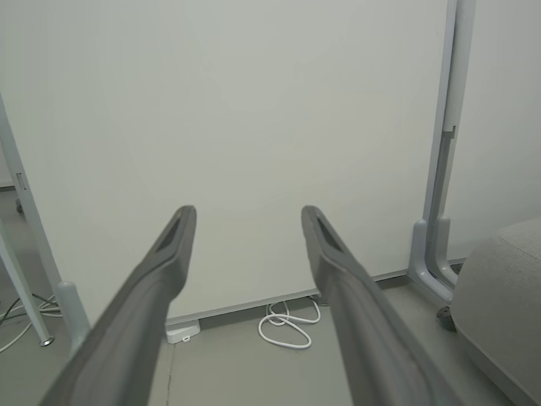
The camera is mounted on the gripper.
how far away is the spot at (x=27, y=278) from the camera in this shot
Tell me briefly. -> Around 1115 mm.
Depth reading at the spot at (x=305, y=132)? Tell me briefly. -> 636 mm, roughly.
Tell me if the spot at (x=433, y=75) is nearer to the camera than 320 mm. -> No
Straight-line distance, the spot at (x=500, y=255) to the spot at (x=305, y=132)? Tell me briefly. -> Best guess: 448 mm.
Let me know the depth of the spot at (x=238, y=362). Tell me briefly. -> Its depth is about 687 mm.
